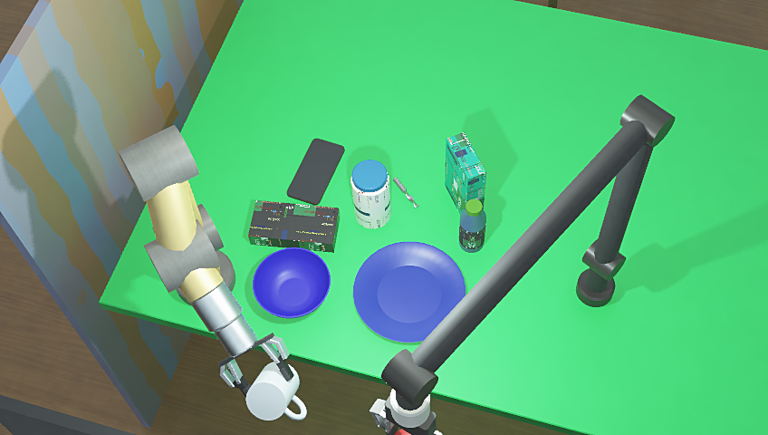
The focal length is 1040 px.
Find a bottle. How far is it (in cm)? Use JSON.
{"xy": [472, 227], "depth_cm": 193.5}
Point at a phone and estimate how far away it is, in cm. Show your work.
Location: (315, 171)
Endpoints: (301, 164), (331, 179)
Size in pixels = √((331 − 301)² + (179 − 164)²) = 34 px
Actual size ≈ 7.1 cm
Distance = focal length × actual size ÷ size in pixels = 1040 × 7.1 ÷ 34 = 217.2 cm
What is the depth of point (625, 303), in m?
1.952
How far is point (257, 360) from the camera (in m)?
2.740
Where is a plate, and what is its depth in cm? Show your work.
Location: (407, 290)
Endpoints: (369, 327), (441, 250)
Size in pixels = √((441 − 369)² + (327 − 250)²) = 105 px
Actual size ≈ 20.7 cm
Distance = focal length × actual size ÷ size in pixels = 1040 × 20.7 ÷ 105 = 205.0 cm
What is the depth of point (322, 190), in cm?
209.3
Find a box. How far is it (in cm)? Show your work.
Location: (464, 172)
Endpoints: (465, 135), (465, 204)
Size in pixels = 204 − 135 = 69 px
Actual size ≈ 13.2 cm
Distance = focal length × actual size ÷ size in pixels = 1040 × 13.2 ÷ 69 = 199.0 cm
